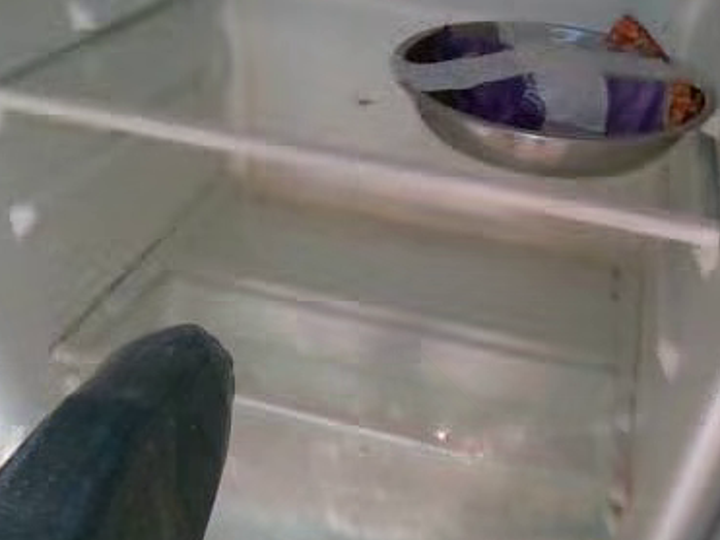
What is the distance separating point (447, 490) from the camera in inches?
19.02

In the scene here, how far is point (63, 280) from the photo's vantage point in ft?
1.692

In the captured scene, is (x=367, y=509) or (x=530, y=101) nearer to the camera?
(x=530, y=101)

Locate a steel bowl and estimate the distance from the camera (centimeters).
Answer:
(556, 98), 37.3 centimeters

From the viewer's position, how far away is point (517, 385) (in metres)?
0.560

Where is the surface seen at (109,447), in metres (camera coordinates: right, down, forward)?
(-0.021, 0.015, 0.068)

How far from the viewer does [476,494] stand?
476 millimetres

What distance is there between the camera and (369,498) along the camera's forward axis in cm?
51.4

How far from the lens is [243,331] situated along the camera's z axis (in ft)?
2.057

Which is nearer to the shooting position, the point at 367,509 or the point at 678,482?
the point at 678,482

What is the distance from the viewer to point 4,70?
0.436m

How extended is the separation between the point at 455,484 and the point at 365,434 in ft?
0.218

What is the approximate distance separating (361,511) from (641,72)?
1.091 feet

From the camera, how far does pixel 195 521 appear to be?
9.1 centimetres

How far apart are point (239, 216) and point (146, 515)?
630 millimetres

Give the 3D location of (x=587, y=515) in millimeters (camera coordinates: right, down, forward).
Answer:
(136, 148, 452)

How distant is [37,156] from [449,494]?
0.319 meters

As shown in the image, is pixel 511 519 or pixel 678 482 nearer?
pixel 678 482
